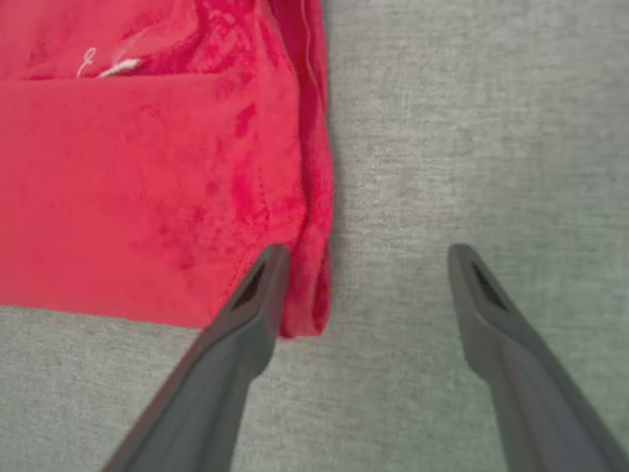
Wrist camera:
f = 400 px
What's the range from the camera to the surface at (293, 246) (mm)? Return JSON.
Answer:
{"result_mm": 120}
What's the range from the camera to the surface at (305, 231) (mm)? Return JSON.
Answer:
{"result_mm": 120}
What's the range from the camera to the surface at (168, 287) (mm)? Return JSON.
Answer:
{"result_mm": 138}
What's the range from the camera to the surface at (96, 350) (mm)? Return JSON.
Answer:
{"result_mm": 151}
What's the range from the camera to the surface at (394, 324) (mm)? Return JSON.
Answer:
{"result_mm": 115}
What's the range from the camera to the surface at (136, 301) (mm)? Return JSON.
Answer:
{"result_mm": 142}
